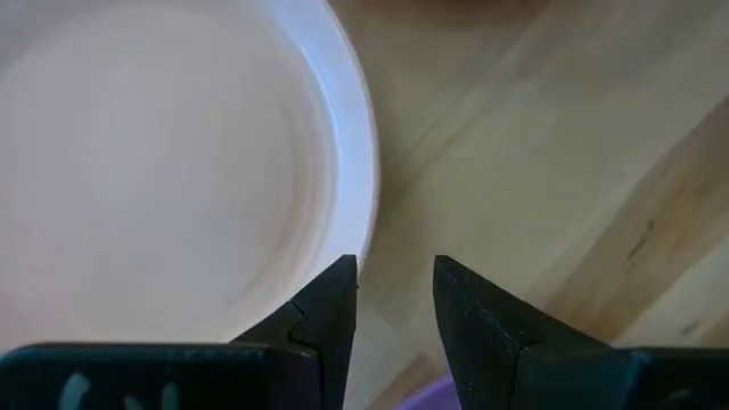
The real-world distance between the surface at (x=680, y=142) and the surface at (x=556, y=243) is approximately 0.065 metres.
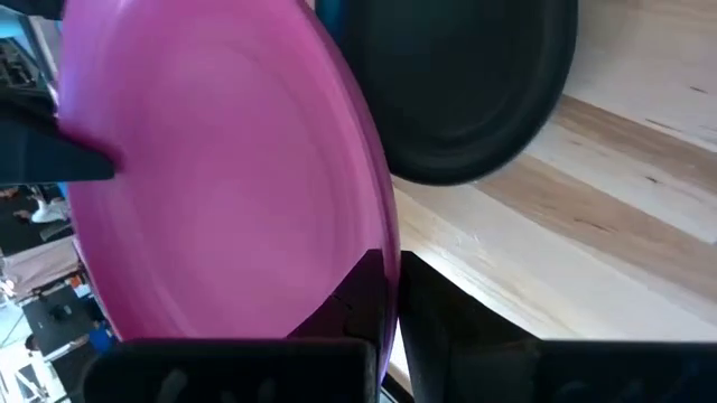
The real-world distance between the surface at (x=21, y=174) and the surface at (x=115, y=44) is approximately 0.082 metres.
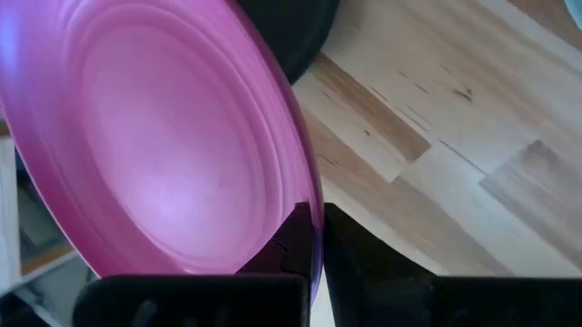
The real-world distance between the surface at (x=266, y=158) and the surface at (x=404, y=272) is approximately 0.075 metres.
